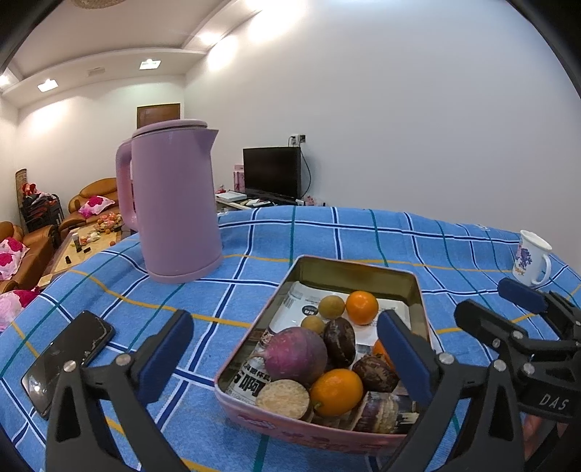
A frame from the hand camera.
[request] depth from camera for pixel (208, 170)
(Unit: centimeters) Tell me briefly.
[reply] The range from the camera to pixel (208, 170) is 29 cm.
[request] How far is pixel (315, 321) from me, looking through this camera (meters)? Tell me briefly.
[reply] The distance between the lens and pixel (315, 321) is 0.20 m.
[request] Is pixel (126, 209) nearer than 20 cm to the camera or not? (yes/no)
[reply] no
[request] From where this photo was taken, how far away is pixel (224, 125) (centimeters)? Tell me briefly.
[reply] The camera sees pixel (224, 125) at a depth of 249 cm.
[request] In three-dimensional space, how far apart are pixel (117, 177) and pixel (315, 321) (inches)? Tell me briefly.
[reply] The actual distance between pixel (117, 177) and pixel (315, 321) is close to 15 in.
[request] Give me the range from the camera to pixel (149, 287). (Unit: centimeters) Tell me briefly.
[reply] Pixel (149, 287) is at a depth of 28 cm.
